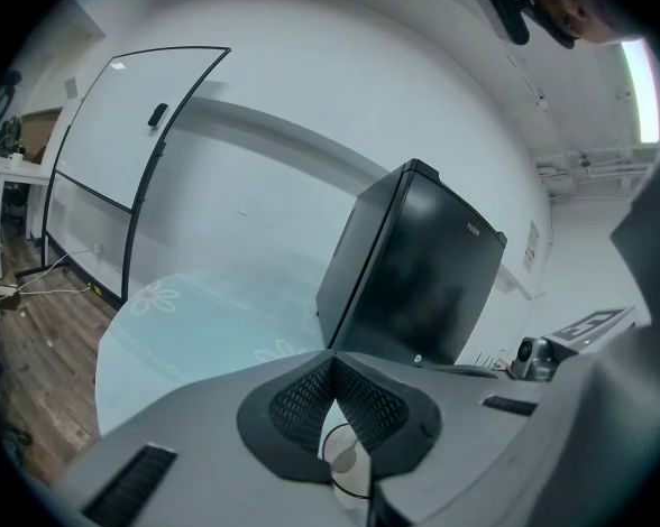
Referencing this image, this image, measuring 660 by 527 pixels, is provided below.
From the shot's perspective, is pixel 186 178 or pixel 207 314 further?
pixel 186 178

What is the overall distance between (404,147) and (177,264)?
4.594 ft

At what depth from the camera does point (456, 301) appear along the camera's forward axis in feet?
1.129

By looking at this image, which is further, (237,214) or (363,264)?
(237,214)

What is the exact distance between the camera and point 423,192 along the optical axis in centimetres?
29.3

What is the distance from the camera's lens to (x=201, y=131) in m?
0.685

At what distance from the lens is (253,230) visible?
2.740 ft

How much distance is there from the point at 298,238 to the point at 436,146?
976 mm

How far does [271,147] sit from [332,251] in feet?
2.162

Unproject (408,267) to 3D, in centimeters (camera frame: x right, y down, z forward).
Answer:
(15.2, 0.8, 31.1)

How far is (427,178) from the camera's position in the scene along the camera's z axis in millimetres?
289

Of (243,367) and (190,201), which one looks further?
(190,201)

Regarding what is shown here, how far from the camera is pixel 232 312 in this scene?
1.288ft

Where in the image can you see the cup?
(346, 460)

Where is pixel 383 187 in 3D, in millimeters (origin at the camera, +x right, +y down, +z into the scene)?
(132, -189, 391)

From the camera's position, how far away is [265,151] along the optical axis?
77.7 centimetres

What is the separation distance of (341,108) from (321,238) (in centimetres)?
68.6

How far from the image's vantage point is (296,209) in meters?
0.856
